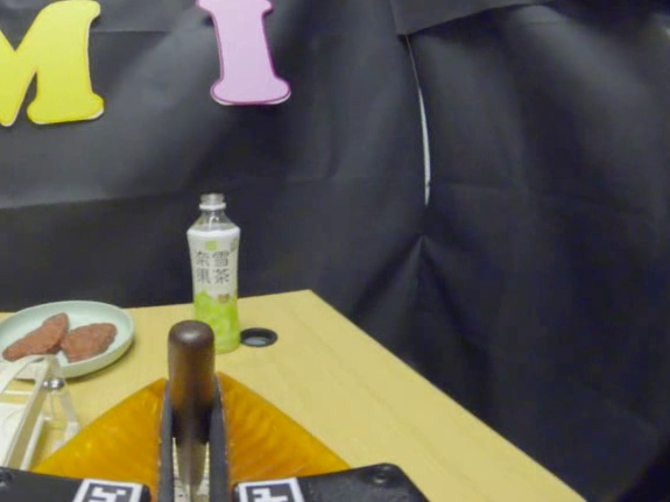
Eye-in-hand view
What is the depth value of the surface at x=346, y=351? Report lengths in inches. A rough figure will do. around 19 in
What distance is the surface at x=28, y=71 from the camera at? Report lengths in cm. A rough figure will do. around 44 cm
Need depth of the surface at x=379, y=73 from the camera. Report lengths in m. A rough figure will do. around 0.80 m
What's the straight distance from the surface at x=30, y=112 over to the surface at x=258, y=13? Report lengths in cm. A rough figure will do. around 53 cm
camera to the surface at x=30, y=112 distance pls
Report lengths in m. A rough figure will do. around 0.46 m
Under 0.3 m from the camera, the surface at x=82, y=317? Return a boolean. false
